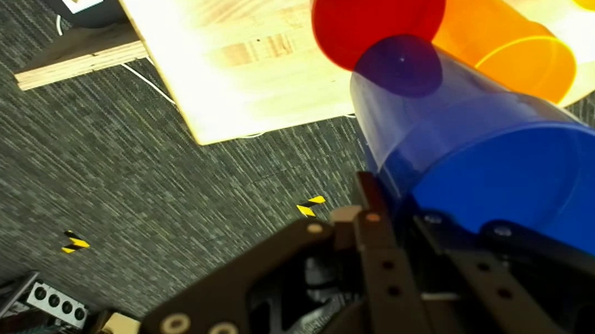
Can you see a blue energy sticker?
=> nope
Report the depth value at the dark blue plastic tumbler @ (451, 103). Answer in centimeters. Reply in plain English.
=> About 14.9cm.
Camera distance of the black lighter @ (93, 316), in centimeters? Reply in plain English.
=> This image doesn't seem to have a black lighter in it.
